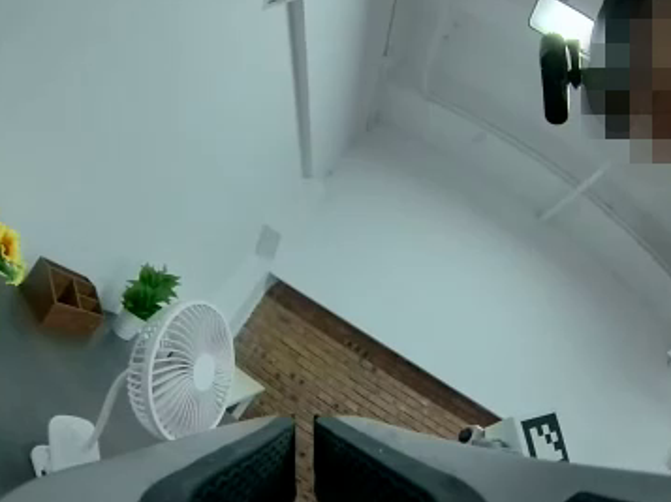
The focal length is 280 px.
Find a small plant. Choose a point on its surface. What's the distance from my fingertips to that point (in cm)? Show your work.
Where the fingertips would meet: pixel (320, 407), depth ≈ 11.0 cm
Small plant: pixel (151, 292), depth ≈ 89.8 cm
Forward = object depth - fingertip depth = 89.8 - 11.0 = 78.8 cm
Right of the fingertips ≈ -52.1 cm
Down from the fingertips ≈ -0.3 cm
Total distance = √(forward² + right² + down²) = √(78.8² + (-52.1)² + (-0.3)²) = 94.5 cm
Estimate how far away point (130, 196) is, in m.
0.839
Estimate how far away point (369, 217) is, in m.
1.968
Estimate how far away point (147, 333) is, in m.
0.234
